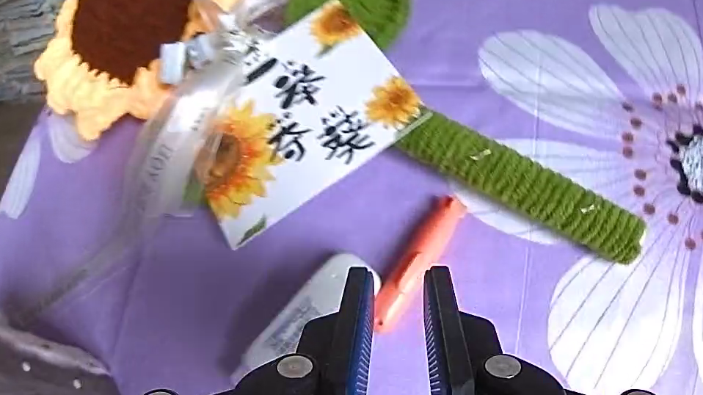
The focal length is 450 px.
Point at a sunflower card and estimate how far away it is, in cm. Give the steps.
Location: (321, 103)
Edge pixels: (201, 178), (385, 56)
Size in the image = √((385 − 201)² + (178 − 56)²) = 221 px
Real size ≈ 10.6 cm
Depth = focal length × real size / size in the image = 450 × 10.6 / 221 = 21.6 cm
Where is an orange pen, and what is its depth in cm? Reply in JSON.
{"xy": [435, 232], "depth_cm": 19.1}
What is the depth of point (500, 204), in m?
0.20
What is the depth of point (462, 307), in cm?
18.4
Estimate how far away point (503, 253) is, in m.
0.19
